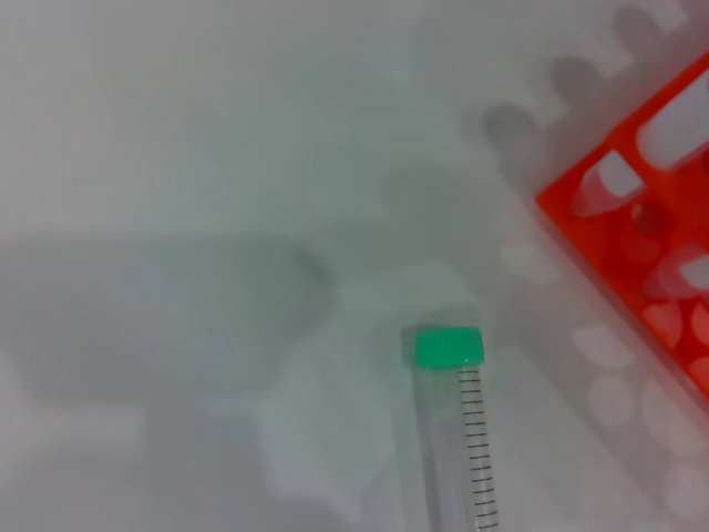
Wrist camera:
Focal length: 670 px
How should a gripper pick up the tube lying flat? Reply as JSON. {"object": "capped tube", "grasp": "close the fingers across the sides of the body", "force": "gentle", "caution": "avoid crushing or rolling it"}
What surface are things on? They are on a plain, pale grey or white surface with shadows across it.
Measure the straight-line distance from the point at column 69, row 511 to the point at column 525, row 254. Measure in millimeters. About 165 millimetres
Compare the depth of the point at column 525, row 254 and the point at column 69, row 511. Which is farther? The point at column 525, row 254
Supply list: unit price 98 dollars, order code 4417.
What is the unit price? 98 dollars
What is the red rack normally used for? It is used to hold tubes upright and keep them organised.
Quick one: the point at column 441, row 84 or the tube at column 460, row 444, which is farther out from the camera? The point at column 441, row 84
